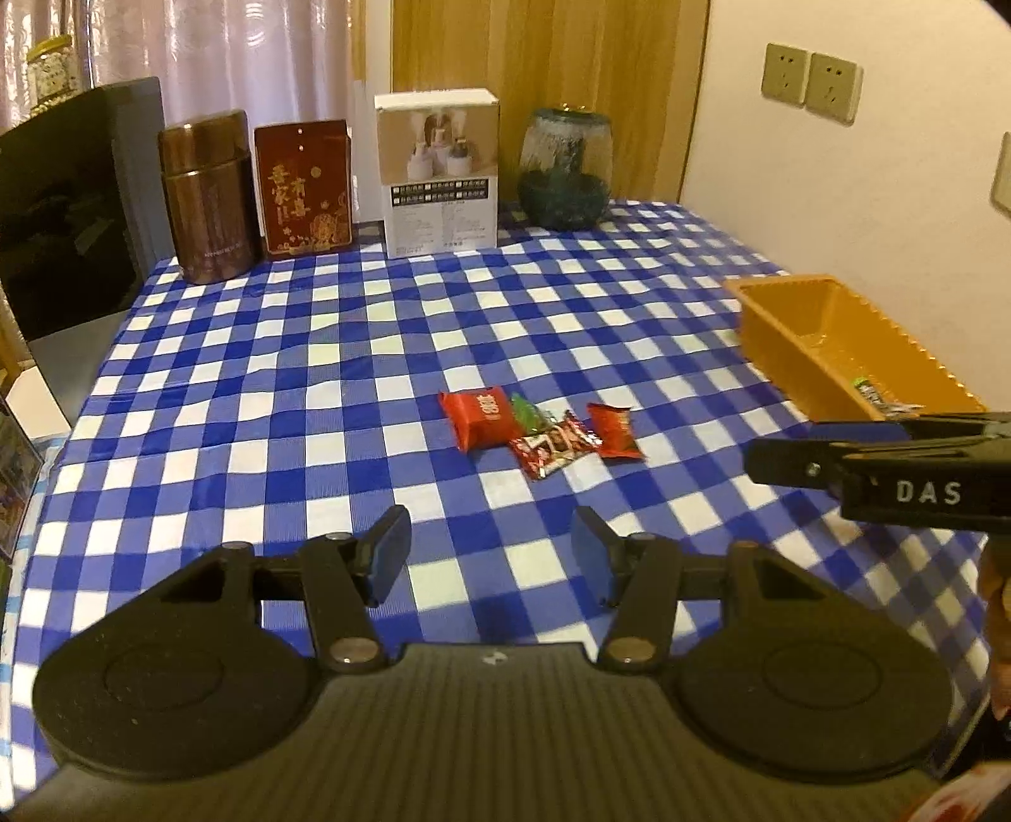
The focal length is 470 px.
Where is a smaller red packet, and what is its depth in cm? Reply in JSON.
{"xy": [615, 432], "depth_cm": 31.0}
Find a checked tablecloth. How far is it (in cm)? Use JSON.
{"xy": [315, 353], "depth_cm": 38.6}
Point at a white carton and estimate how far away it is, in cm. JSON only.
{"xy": [440, 172], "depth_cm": 47.8}
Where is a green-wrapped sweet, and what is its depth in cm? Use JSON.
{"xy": [527, 411], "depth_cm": 31.3}
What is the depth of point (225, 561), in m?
0.08
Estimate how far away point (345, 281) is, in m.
0.48
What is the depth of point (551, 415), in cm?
34.1
